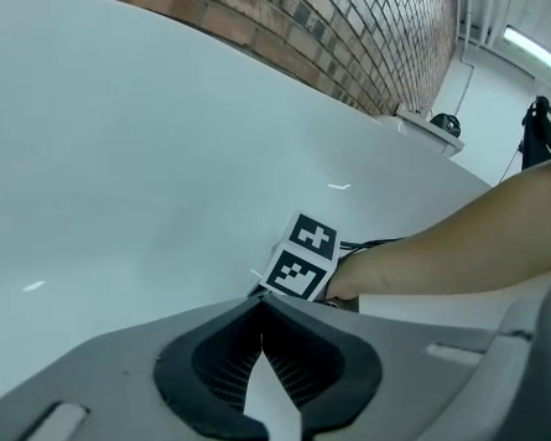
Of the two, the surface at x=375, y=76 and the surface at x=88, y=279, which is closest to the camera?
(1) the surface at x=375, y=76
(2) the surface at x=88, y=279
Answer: 2
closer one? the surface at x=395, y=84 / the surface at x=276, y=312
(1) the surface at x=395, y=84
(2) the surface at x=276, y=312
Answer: 2
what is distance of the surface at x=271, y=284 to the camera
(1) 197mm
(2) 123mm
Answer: 1
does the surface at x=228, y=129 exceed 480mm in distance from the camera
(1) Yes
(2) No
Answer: 2
